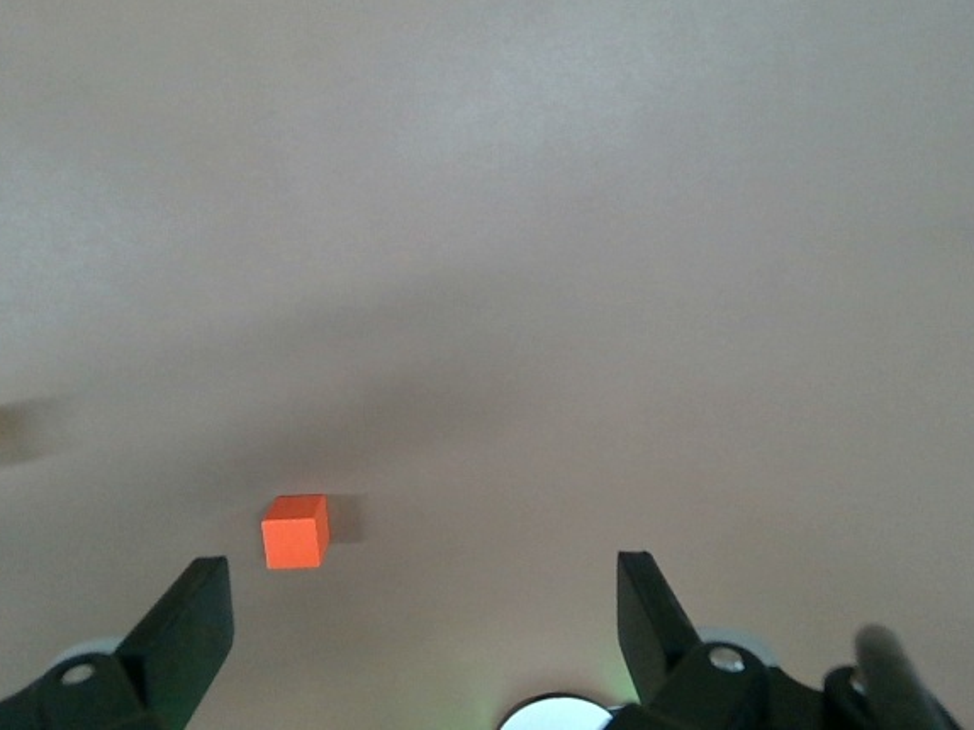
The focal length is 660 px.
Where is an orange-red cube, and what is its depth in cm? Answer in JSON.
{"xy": [296, 522], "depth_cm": 59.7}
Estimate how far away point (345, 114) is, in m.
0.57
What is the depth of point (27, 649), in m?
0.68
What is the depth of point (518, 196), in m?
0.58
